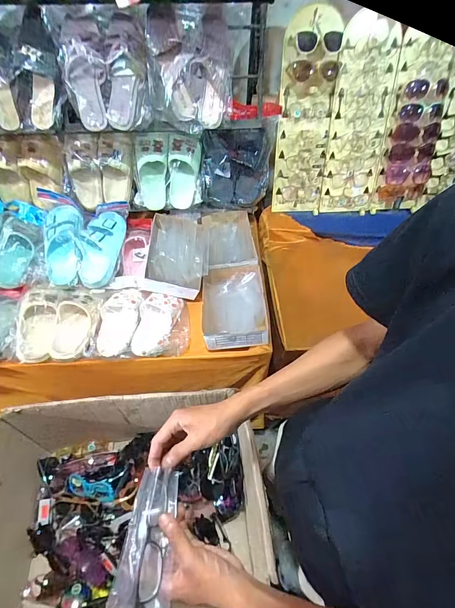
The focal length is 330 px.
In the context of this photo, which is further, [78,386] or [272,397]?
[78,386]

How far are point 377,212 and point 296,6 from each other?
2.163 feet

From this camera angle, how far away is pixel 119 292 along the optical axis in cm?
90.6

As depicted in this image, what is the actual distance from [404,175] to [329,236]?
0.966 feet

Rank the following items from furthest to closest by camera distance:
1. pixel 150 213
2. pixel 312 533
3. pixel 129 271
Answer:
pixel 150 213, pixel 129 271, pixel 312 533

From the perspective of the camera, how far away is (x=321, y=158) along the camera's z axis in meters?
1.010

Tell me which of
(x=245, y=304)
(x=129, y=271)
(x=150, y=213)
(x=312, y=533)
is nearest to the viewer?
(x=312, y=533)

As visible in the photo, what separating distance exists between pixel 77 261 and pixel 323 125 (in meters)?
0.820

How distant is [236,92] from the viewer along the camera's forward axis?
111.2cm

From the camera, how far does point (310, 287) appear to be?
1.063 m

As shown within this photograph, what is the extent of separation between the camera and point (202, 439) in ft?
1.406

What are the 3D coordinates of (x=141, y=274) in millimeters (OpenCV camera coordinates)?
(-252, -85, 953)

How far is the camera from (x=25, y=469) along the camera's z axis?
0.799 meters

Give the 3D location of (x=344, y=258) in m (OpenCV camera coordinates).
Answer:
(0.393, -0.153, 1.093)

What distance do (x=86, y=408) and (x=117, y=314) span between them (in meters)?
0.247

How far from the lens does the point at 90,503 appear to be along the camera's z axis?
0.710 meters

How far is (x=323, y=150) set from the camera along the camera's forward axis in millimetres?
994

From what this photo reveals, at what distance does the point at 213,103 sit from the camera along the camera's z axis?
2.650 ft

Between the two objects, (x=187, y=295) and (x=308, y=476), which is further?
(x=187, y=295)

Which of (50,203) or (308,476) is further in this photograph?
(50,203)

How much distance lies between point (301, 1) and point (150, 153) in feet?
2.113

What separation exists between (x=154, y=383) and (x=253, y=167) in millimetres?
693

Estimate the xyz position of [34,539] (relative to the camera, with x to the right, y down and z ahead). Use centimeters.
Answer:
(-43.3, 52.7, 72.6)
